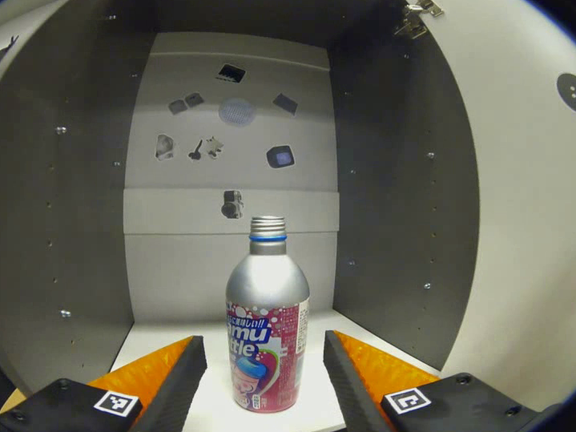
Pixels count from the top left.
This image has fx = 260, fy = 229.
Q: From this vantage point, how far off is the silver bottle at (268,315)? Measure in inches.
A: around 6.5 in
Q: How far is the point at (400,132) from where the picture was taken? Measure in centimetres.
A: around 31.0 cm
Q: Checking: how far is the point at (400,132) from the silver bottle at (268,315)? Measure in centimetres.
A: around 30.0 cm
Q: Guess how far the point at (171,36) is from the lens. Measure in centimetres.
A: around 36.1 cm
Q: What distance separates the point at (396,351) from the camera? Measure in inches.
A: around 11.0 in
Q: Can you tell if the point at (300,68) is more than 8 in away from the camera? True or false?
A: true
